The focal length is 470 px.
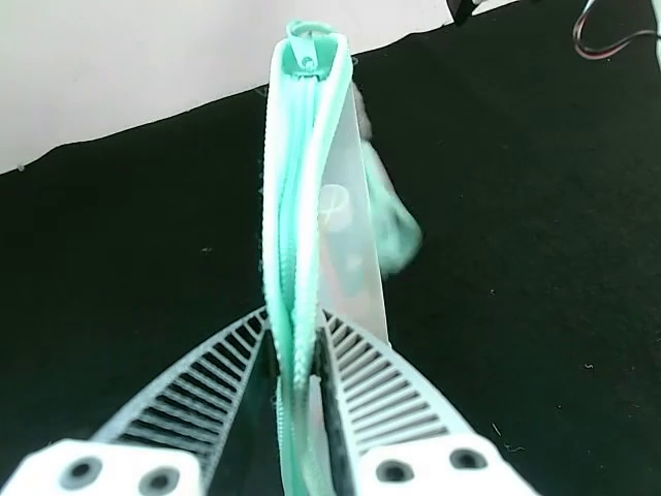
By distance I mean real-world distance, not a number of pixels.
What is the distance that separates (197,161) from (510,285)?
282 mm

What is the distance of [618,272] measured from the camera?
33.9 centimetres

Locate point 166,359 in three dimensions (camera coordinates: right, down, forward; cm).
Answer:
(-10.3, 7.9, 31.9)

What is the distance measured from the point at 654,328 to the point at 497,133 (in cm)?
19.9

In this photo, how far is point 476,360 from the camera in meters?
0.306

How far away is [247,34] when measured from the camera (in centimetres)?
49.3

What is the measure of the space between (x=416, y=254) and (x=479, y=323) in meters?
0.067

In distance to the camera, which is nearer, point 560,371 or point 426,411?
point 426,411

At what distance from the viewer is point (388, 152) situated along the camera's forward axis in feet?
1.353

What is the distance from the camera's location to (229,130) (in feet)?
1.481

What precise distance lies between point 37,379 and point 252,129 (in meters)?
0.273

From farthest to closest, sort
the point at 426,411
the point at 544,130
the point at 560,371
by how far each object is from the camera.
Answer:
the point at 544,130, the point at 560,371, the point at 426,411

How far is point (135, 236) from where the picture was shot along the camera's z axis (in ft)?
1.247

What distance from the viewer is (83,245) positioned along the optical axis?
378 mm

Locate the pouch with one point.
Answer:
(294, 207)

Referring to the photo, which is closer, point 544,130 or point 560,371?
point 560,371

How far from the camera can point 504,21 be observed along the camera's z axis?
528 millimetres

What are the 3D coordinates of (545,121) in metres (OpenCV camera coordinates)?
(0.207, -0.111, 0.432)
